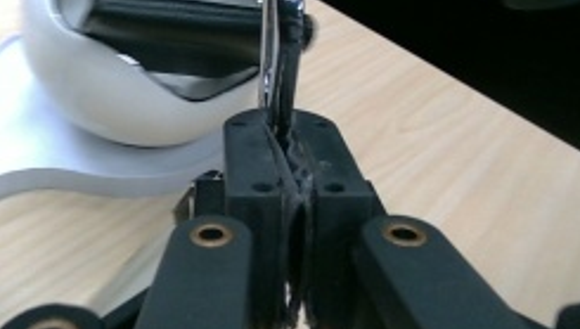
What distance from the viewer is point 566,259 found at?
0.351 m

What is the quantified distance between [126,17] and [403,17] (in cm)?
89.1

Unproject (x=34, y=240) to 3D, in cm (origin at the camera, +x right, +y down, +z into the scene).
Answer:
(-12.3, 3.7, 23.8)

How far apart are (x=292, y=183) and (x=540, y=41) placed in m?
0.902

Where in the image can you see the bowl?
(112, 69)

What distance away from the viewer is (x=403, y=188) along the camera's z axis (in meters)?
0.352

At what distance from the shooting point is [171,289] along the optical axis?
0.199 feet

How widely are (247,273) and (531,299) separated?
294mm

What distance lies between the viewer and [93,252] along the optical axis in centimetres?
24.4

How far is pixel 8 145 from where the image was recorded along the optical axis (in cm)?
25.3

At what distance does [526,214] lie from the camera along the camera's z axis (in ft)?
1.220

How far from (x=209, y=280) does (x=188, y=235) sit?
10 mm

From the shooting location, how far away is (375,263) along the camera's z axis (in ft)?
0.231

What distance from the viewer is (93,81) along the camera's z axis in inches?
8.74

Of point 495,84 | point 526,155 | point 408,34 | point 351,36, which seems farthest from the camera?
point 408,34

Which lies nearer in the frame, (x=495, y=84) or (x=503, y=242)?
(x=503, y=242)

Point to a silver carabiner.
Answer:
(278, 29)

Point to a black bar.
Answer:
(176, 29)

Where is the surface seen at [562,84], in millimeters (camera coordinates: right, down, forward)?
(439, -133, 875)

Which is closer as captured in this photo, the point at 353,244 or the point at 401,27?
the point at 353,244
